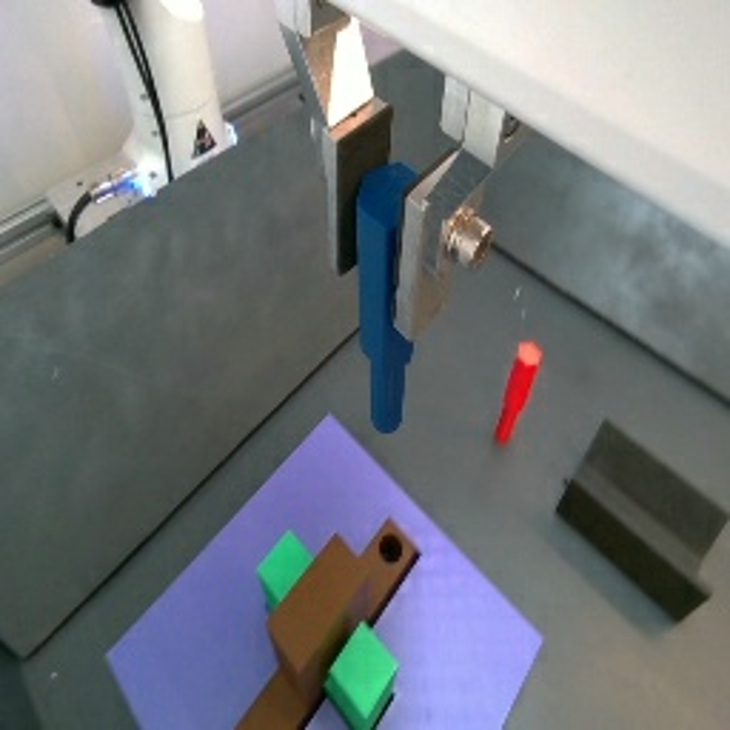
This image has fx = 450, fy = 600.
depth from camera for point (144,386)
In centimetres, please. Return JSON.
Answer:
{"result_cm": 42.1}
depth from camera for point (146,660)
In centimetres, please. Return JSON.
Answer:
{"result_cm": 32.2}
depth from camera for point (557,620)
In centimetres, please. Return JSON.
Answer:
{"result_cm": 39.2}
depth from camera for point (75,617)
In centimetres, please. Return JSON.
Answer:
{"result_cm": 38.9}
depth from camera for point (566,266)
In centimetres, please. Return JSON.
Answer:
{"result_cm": 60.2}
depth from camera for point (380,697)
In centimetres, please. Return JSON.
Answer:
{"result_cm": 27.2}
